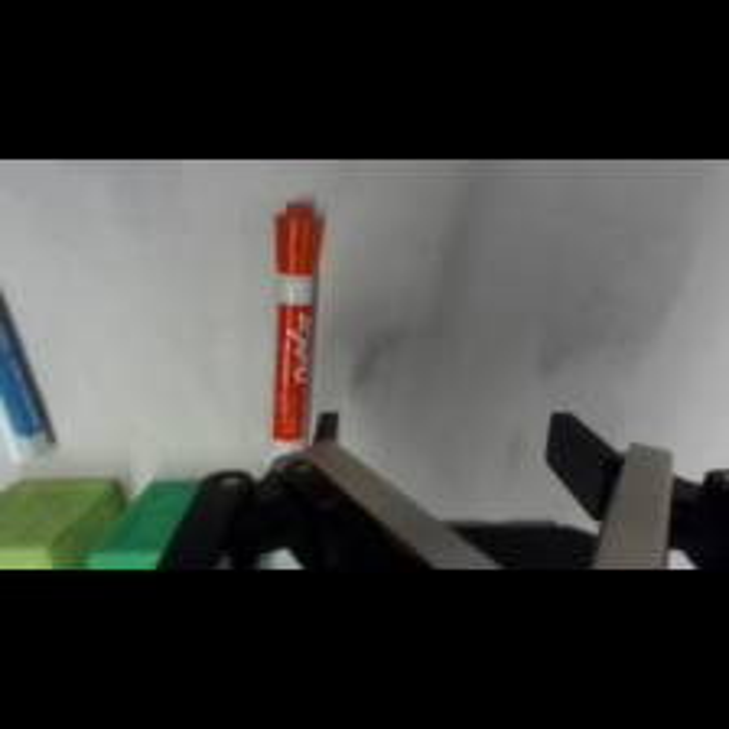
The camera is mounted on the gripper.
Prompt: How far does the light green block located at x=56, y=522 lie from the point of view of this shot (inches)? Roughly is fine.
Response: around 7 in

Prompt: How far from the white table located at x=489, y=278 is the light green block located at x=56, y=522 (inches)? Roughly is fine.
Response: around 9 in

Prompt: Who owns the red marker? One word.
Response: Unknown

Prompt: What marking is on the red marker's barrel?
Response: White "EXPO" lettering

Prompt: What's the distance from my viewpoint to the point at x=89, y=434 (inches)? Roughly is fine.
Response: around 8 in

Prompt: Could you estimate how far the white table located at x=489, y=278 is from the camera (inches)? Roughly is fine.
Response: around 7 in

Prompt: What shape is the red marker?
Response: It is a long, straight cylinder with a narrower tip on its cap.

